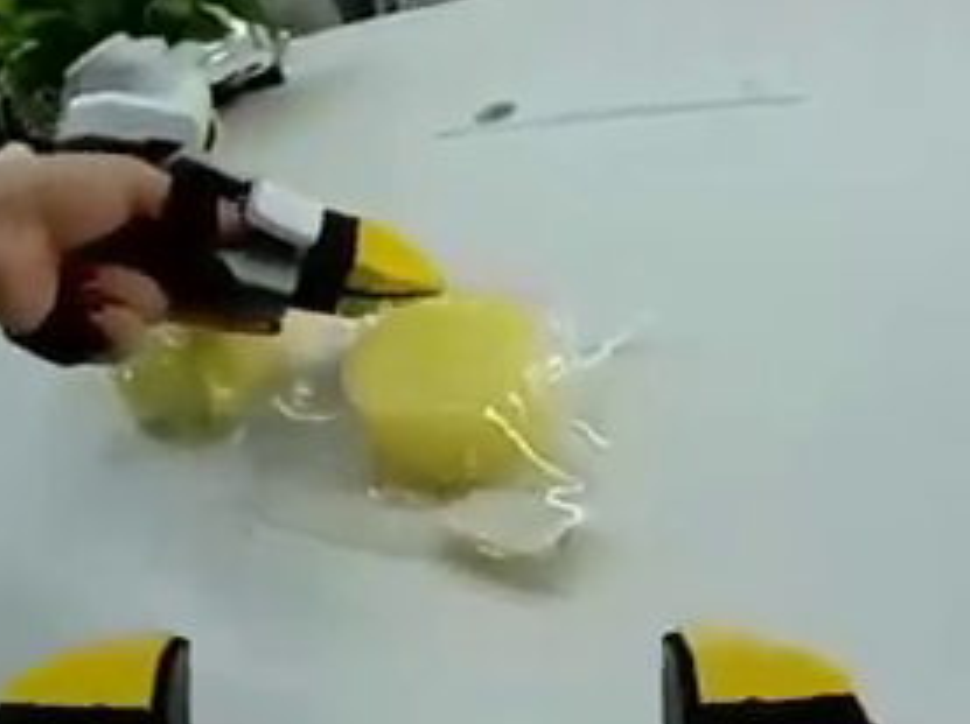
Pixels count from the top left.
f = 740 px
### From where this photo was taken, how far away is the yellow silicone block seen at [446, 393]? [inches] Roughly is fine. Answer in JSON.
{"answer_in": 10}

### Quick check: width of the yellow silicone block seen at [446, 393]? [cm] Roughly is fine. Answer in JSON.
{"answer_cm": 7}

